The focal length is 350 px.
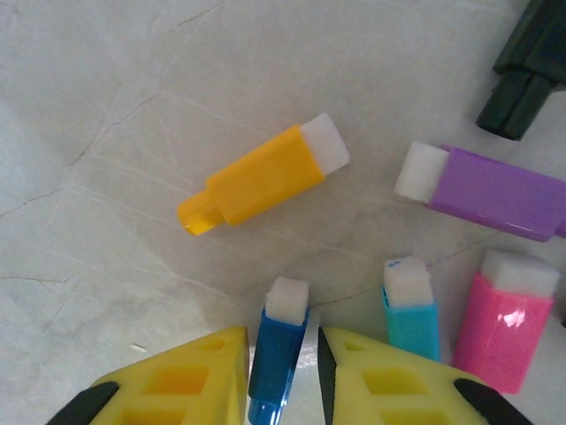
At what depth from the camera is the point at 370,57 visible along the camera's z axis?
74 mm

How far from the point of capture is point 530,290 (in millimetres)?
71

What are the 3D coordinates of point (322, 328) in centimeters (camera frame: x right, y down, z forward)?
(1.1, 2.9, 8.7)

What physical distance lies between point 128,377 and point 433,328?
6.2cm

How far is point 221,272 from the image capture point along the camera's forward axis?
0.094 meters

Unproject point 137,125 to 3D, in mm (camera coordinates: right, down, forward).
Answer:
(-36, -22, 87)

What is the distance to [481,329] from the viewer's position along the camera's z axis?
7.6 centimetres

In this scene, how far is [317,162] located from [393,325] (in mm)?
39

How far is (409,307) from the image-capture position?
0.244 ft

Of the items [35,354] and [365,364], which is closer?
[365,364]

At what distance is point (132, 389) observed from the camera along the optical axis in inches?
2.40

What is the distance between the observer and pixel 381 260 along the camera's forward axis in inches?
3.35

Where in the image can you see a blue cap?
(278, 350)

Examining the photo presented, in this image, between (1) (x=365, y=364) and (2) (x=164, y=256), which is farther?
(2) (x=164, y=256)

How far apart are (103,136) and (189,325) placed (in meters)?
0.057

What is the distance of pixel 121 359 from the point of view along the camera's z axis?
0.353 feet

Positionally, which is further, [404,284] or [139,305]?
[139,305]

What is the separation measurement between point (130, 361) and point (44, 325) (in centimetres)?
3.0
